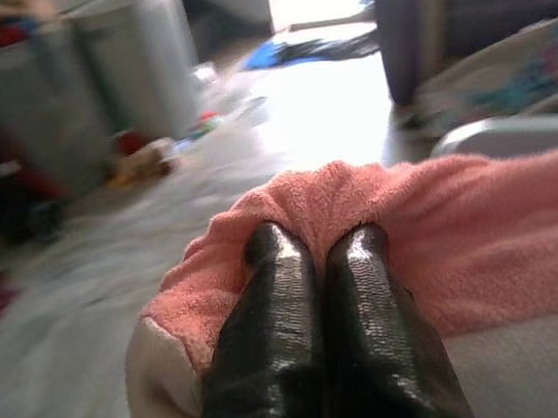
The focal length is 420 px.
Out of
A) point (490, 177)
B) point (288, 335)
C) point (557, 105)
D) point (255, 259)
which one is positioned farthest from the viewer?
point (557, 105)

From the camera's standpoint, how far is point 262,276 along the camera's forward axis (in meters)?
0.077

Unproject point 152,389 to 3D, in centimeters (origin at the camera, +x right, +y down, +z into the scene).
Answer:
(-2.5, 3.6, 8.3)

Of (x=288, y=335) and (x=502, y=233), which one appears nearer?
(x=288, y=335)

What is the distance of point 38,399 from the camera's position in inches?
37.58

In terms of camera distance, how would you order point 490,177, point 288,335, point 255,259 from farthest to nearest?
point 490,177
point 255,259
point 288,335

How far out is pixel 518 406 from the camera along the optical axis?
0.257 ft

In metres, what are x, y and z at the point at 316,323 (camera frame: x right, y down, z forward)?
(0.006, 0.018, 0.066)

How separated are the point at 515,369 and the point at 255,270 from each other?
0.180ft

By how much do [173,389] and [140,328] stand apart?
0.059 feet

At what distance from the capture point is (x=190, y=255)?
0.368 feet

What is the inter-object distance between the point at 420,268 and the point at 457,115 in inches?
43.54

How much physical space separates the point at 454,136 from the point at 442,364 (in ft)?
0.988

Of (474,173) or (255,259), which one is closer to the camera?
(255,259)

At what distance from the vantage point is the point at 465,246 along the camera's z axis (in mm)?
103

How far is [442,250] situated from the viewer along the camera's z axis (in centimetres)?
10.4

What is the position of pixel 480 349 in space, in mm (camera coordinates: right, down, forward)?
(43, 30, 87)

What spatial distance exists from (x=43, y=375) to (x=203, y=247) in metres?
1.104

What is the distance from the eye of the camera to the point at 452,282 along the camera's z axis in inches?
3.94

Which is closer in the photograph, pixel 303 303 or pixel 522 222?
pixel 303 303

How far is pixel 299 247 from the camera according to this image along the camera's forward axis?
87 millimetres

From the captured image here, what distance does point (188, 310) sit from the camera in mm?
88

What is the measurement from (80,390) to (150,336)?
3.402 feet
